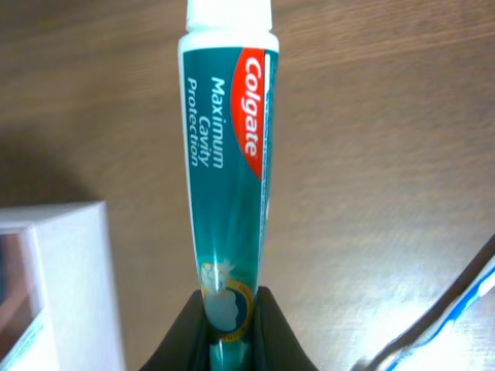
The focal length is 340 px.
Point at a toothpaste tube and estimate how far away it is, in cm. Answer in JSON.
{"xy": [227, 155], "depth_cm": 7.1}
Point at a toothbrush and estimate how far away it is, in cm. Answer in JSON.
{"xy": [472, 299], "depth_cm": 25.4}
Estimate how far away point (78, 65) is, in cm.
27.5
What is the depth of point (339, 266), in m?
0.27
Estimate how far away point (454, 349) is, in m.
0.26
